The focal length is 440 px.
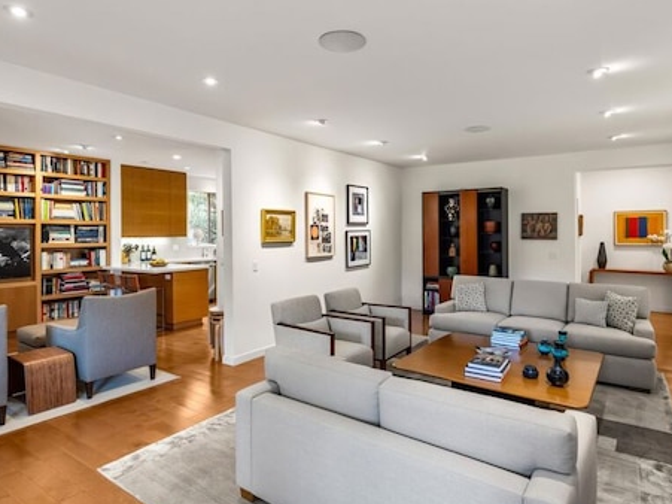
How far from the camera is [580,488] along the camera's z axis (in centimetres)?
154

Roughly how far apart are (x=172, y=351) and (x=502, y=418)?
482 centimetres

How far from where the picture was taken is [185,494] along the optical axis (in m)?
2.43

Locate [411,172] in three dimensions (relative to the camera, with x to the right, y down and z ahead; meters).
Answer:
(1.40, -1.45, 8.05)

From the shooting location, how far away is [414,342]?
470cm

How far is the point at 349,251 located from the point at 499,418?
17.0 feet

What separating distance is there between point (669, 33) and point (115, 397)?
4.96 m

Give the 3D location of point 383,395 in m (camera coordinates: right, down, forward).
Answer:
(0.21, 0.62, 1.86)

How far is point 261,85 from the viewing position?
3596 millimetres

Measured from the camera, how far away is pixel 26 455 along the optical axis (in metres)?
2.93

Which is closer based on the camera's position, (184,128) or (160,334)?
(184,128)

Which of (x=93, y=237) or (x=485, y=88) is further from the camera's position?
(x=93, y=237)

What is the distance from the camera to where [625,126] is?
486 cm

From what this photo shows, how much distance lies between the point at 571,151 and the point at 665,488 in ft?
17.0

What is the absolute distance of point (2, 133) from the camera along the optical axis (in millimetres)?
5248

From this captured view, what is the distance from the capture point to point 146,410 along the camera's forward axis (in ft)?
12.0

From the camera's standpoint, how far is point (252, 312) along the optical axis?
201 inches

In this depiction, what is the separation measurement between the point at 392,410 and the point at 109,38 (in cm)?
272

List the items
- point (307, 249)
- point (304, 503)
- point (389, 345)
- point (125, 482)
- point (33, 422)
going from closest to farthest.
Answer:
point (304, 503), point (125, 482), point (33, 422), point (389, 345), point (307, 249)

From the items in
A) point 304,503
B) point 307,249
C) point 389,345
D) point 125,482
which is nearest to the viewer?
point 304,503

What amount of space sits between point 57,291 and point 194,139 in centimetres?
384

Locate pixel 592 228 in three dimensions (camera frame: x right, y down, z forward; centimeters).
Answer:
(484, -43, 815)

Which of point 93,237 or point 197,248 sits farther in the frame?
point 197,248
